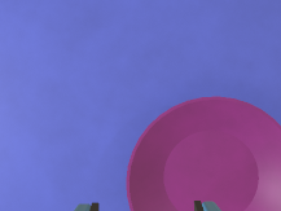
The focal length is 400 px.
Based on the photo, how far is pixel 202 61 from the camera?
39.9 centimetres

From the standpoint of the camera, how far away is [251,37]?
1.292ft

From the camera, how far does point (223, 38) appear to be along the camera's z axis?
0.395 meters

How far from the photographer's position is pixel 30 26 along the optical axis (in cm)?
39.7

